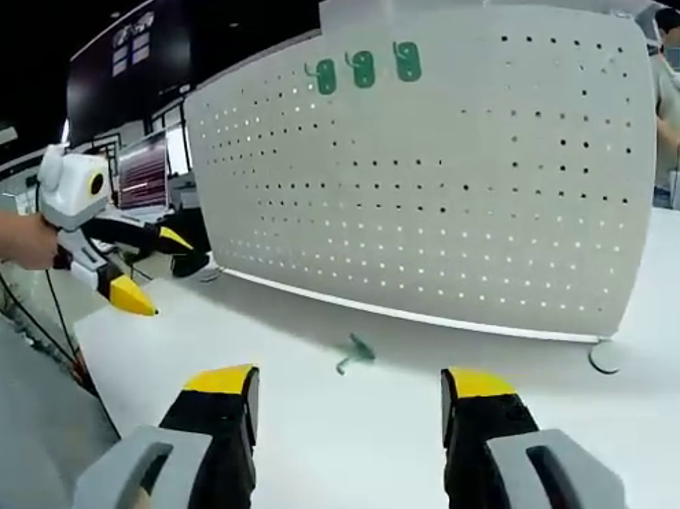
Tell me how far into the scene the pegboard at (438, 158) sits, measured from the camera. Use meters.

0.277 m

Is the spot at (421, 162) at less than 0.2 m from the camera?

no

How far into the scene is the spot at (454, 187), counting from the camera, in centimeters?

28.1 cm

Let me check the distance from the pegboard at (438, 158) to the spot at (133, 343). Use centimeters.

50.5 cm

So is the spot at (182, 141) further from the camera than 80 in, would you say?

yes

